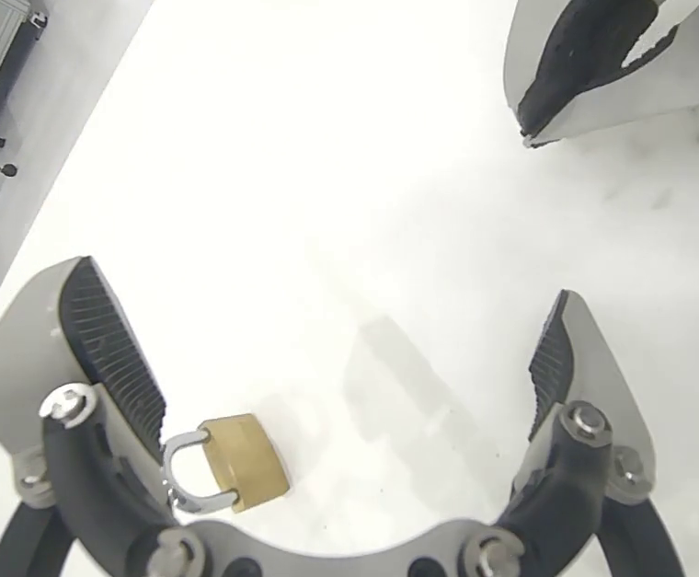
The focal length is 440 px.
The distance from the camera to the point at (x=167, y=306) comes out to 287 millimeters.
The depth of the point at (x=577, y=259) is 167 millimeters.
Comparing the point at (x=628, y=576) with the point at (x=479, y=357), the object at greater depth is the point at (x=479, y=357).
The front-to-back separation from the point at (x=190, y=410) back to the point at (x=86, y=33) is 1851 millimeters.
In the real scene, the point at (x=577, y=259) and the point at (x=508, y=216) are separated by 32 millimeters, point to point.
